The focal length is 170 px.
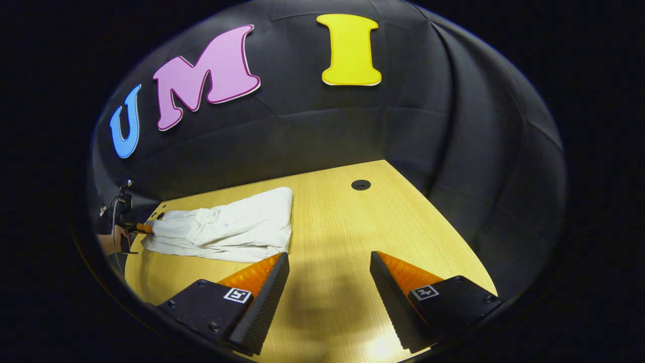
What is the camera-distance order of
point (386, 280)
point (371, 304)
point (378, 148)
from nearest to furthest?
1. point (386, 280)
2. point (371, 304)
3. point (378, 148)

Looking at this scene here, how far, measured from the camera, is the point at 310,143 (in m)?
0.47

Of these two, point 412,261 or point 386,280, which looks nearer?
point 386,280

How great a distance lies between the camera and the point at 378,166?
53.5 centimetres

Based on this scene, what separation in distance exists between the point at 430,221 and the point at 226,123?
57.8cm

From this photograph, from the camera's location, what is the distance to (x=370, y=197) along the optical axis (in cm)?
40.1

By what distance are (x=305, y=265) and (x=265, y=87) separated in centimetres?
46.6

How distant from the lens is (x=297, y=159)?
503 mm

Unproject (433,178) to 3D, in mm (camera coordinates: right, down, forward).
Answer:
(420, -32, 517)

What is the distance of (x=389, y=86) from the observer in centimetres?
37.5

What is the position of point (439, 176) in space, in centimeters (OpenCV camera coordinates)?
(43.0, -3.9, 48.7)

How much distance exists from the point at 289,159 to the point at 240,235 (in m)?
0.30

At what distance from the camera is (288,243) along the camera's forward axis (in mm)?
282

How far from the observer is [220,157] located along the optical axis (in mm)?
428

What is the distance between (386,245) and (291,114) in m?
0.42

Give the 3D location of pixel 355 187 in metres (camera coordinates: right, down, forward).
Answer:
(0.090, 0.006, 0.451)

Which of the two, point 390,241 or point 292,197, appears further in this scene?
point 292,197

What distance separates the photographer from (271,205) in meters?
0.37

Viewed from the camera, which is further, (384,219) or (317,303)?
(384,219)

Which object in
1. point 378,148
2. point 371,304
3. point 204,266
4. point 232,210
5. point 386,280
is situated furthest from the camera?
point 378,148

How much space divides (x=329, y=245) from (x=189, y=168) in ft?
1.75

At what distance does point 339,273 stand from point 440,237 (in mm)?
211

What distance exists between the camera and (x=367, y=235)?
297 mm
